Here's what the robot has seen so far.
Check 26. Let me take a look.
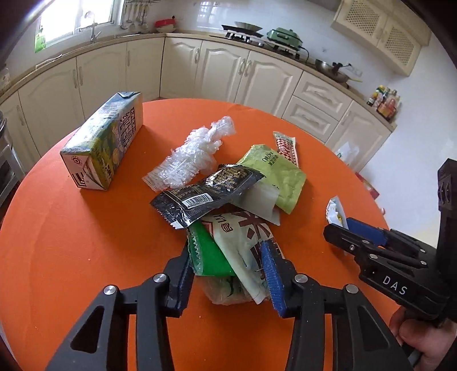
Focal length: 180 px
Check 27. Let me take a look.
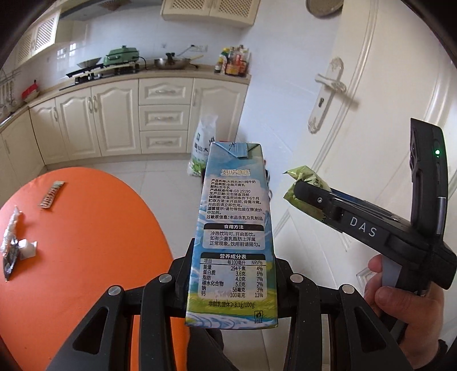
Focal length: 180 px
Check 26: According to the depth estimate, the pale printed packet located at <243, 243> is 11.3 centimetres from the camera.
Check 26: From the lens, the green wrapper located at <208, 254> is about 10.3 centimetres away.
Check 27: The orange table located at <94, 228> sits 21.6 centimetres from the camera.
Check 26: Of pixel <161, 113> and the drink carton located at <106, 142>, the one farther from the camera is pixel <161, 113>.
